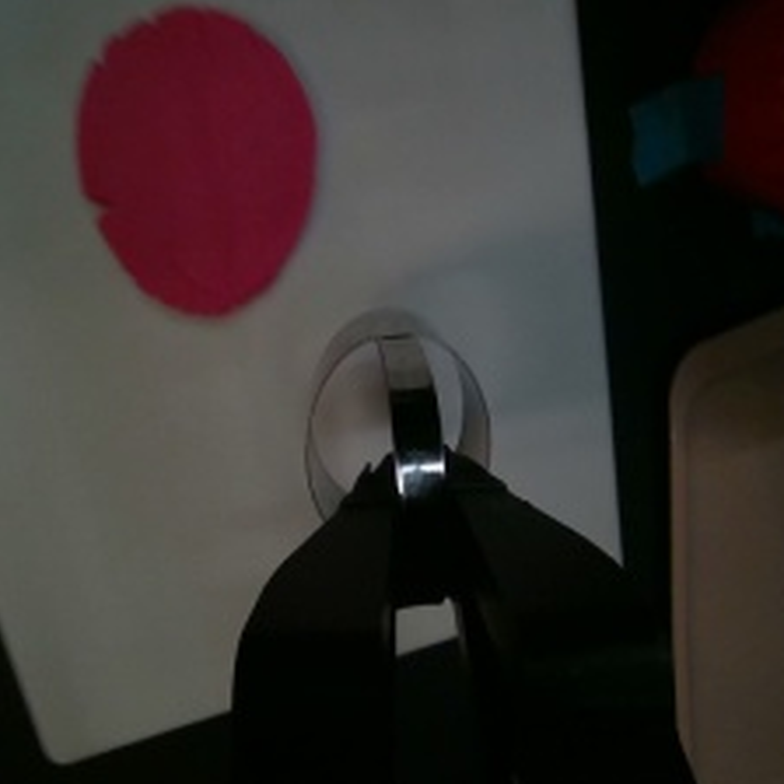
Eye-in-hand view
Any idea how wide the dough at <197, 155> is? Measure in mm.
78 mm
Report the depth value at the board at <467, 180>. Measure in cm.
19.8 cm
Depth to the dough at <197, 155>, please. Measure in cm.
18.5 cm
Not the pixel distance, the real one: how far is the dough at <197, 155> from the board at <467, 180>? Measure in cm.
9.4 cm
